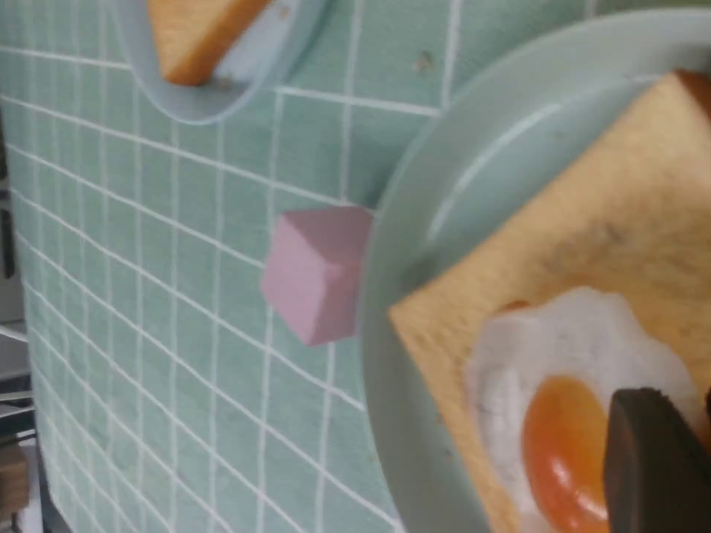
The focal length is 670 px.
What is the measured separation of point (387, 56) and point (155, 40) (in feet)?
0.49

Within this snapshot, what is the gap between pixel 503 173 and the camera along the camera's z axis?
7.53 inches

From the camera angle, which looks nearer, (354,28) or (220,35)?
(354,28)

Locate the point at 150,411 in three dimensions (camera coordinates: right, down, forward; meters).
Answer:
(-0.134, 0.095, 0.454)

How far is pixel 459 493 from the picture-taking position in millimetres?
226

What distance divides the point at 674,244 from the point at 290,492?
0.800 feet

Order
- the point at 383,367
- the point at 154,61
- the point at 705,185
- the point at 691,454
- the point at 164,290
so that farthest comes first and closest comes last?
the point at 164,290, the point at 154,61, the point at 383,367, the point at 705,185, the point at 691,454

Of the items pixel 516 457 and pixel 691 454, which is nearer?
pixel 691 454

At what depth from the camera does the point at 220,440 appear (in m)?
0.38

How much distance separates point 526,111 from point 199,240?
0.746 feet

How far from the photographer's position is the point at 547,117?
0.18m

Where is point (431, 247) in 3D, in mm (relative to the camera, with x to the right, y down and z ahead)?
(24, -6, 213)

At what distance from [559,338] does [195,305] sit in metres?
0.27

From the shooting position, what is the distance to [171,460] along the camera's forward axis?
44.0 centimetres

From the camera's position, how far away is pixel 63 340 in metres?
0.58

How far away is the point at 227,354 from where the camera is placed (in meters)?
0.36

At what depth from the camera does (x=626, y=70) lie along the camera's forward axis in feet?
0.52

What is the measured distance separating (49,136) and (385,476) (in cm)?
42.0

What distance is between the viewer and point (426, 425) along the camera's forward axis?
9.19 inches

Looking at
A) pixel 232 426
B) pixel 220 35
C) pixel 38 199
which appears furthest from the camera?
pixel 38 199

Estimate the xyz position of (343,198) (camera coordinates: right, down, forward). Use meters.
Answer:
(-0.005, -0.027, 0.264)

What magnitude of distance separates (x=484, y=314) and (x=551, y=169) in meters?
0.04
